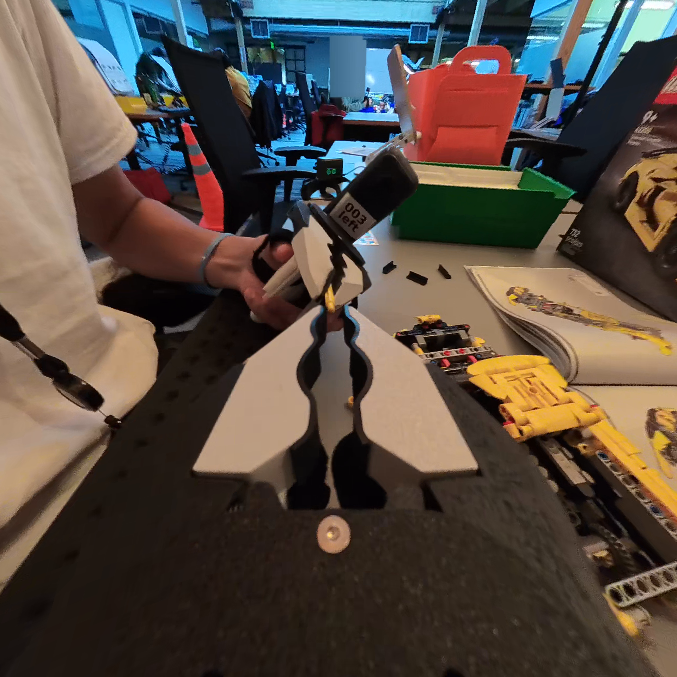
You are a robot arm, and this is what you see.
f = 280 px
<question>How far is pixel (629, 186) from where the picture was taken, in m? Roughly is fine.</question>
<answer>0.42 m.</answer>
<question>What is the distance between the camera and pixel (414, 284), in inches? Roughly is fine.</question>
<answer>17 in.</answer>
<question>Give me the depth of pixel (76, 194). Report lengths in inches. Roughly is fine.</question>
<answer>12 in.</answer>
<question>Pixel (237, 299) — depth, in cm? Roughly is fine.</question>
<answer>34 cm.</answer>
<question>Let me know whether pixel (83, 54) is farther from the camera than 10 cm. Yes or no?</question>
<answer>Yes.</answer>
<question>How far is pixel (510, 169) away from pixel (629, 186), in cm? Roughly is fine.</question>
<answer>26 cm.</answer>
